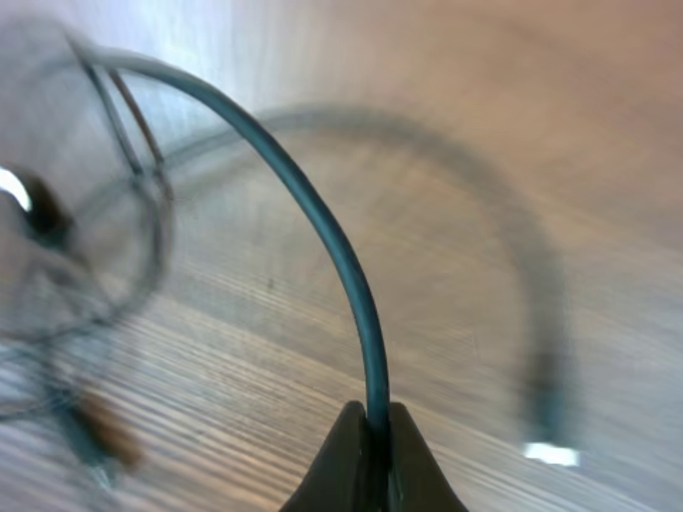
Let me know the depth of the spot at 76,293. [centimetres]
Somewhere near 21.4 cm.

Give the depth of the spot at 461,78 relative to the camera. [centimetres]
The spot at 461,78 sits about 17.4 cm away.

Where along the depth axis is the spot at 97,225, counting from the camera? [centimetres]
Its depth is about 20.8 cm.

